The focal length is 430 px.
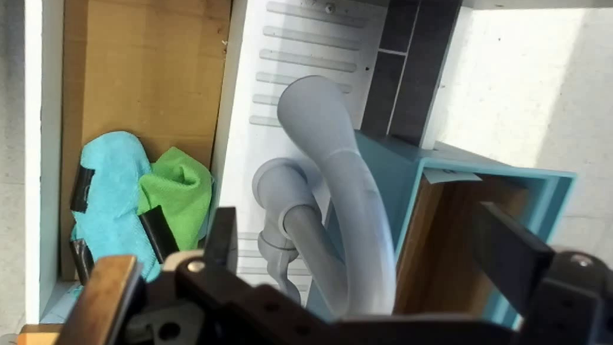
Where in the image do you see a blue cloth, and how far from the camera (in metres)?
[117, 196], 0.410 metres

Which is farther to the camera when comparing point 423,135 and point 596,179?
point 596,179

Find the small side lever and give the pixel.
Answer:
(277, 252)

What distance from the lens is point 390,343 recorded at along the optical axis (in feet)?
0.292

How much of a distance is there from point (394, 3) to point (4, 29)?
74.8 centimetres

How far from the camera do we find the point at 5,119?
2.626 ft

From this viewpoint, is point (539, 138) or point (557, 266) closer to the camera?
point (557, 266)

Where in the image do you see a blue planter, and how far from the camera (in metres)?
[389, 164], 0.263 metres

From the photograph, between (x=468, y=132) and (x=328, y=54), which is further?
(x=468, y=132)

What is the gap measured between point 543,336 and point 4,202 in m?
1.013

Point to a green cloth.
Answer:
[177,190]

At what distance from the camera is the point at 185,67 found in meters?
0.438

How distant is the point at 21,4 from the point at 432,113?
0.783 m

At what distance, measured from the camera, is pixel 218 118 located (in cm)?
46.1

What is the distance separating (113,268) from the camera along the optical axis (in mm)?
107

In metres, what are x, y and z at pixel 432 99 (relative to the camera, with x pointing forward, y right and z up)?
(0.300, 0.085, 0.050)

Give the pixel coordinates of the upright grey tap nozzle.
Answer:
[357, 196]

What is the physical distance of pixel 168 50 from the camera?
1.399 ft

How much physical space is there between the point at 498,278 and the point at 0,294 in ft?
3.568

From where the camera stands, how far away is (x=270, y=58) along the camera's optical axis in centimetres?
35.8

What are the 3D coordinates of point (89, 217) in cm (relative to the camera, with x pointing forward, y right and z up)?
(42.8, -22.0, -4.6)

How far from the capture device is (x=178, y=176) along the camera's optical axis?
0.385 m
